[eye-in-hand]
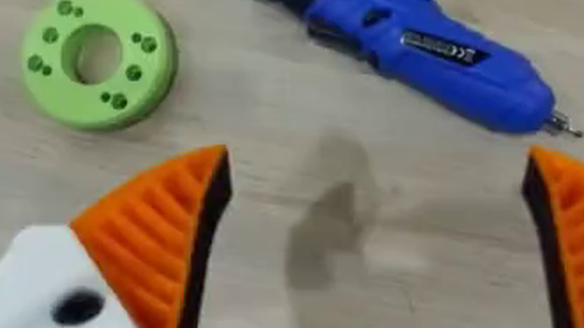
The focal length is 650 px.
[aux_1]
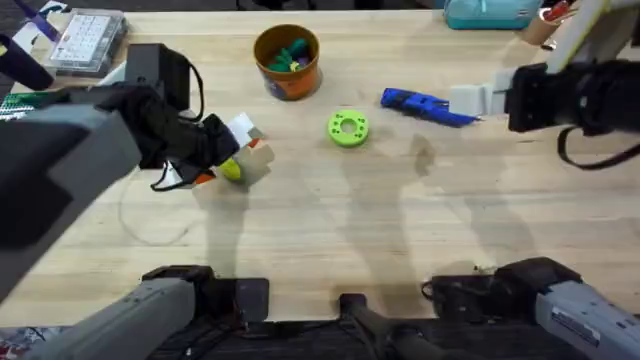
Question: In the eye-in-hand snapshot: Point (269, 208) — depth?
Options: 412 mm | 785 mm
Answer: 412 mm

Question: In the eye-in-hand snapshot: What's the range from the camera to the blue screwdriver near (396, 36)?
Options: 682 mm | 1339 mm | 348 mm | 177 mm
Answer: 348 mm

